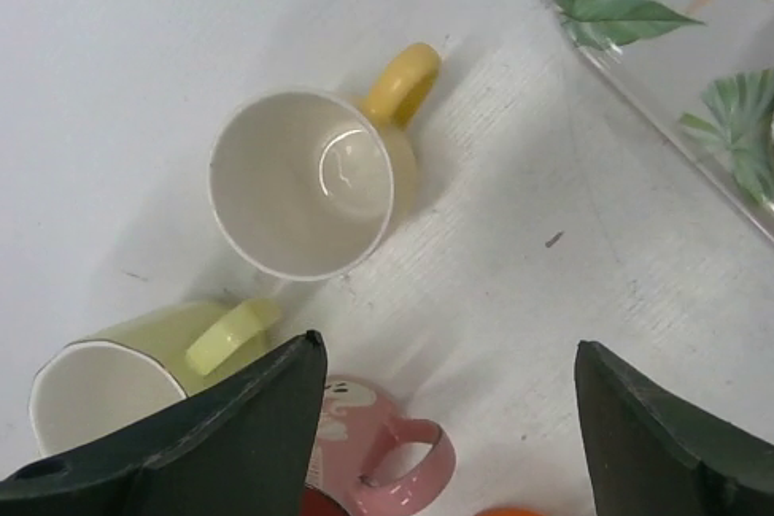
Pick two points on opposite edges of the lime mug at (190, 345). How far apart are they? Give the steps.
Real size ≈ 11.8 cm
Endpoints: (31, 414), (277, 308)
Size in pixels = √((277 − 31)² + (414 − 308)²) = 268 px
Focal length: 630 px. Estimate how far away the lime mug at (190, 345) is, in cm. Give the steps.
Distance = focal length × real size / size in pixels = 630 × 11.8 / 268 = 27.7 cm
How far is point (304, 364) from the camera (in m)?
0.134
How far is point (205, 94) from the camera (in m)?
0.352
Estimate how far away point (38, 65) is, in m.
0.357
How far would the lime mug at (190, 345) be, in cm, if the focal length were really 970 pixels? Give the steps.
Distance = focal length × real size / size in pixels = 970 × 11.8 / 268 = 42.7 cm
